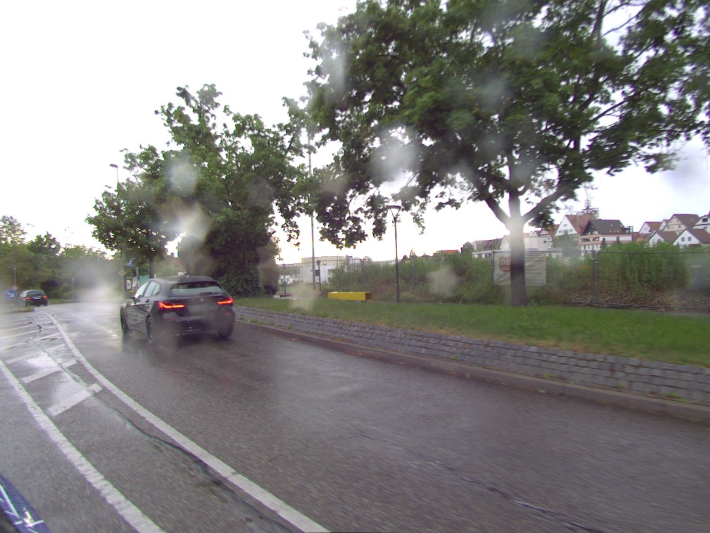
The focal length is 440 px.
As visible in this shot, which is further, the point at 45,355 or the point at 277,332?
the point at 277,332

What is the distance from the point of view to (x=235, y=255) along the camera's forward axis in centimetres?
1743

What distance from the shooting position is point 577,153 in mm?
7720

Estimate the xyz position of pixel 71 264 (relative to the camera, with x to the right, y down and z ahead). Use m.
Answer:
(-42.98, -0.25, 66.49)

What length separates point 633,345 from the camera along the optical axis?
19.8 feet

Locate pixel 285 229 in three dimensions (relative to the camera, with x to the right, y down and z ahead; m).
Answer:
(-2.40, -1.24, 15.32)

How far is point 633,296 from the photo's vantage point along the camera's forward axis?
16118 mm

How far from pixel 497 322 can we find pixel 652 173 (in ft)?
11.7

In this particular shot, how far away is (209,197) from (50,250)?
6725cm

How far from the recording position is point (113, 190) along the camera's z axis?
95.1 ft

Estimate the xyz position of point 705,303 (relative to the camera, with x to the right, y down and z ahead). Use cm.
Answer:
(1178, 120, 1505)

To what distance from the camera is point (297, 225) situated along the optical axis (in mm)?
15519

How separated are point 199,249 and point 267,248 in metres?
2.36

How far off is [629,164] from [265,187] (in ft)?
35.7

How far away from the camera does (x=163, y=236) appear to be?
29.2 m

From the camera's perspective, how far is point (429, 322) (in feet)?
28.0

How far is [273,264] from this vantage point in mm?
20342

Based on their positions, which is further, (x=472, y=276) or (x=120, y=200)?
(x=120, y=200)

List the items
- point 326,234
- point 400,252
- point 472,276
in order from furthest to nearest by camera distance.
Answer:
point 472,276, point 400,252, point 326,234

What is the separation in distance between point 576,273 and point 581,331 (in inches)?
458

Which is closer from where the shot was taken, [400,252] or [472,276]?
[400,252]

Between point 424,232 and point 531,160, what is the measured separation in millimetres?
7137

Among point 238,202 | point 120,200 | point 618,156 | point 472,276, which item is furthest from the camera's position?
point 120,200
